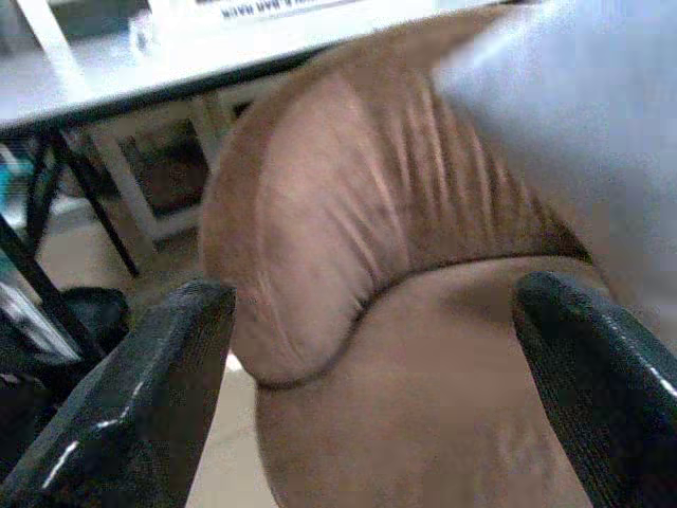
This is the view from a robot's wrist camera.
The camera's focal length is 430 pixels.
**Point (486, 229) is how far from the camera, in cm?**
70.0 centimetres

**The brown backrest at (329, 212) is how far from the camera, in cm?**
58.0 centimetres

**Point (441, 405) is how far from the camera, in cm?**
51.2 centimetres

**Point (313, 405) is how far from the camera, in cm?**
56.4 centimetres

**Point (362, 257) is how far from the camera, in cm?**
63.6 centimetres

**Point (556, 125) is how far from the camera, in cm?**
33.3 centimetres

